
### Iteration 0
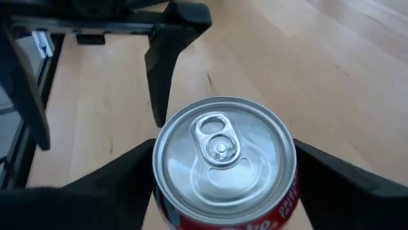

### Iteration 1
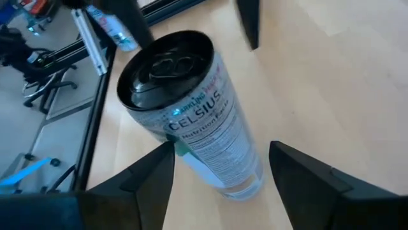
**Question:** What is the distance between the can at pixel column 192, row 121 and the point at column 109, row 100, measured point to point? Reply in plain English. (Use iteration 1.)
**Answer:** It comes to 33.4 cm.

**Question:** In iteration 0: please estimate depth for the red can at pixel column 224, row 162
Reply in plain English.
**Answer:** I'd say 7.9 cm.

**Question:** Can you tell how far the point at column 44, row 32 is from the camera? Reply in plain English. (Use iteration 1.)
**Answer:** Maybe 347.5 cm.

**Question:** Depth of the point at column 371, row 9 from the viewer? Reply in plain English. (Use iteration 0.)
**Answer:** Somewhere near 35.5 cm.

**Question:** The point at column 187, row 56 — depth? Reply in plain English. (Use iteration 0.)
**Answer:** 33.3 cm from the camera.

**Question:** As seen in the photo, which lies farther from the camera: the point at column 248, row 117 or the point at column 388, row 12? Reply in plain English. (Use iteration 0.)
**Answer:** Looks like the point at column 388, row 12.

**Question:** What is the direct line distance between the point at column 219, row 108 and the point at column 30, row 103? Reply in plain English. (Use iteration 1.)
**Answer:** Just about 311.2 cm.

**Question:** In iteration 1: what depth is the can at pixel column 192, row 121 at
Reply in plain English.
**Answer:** Somewhere near 9.6 cm.

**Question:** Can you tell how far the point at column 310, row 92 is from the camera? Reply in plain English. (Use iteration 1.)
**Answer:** Looks like 23.8 cm.

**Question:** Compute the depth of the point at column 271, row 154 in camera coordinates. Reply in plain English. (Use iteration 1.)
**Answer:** About 10.5 cm.

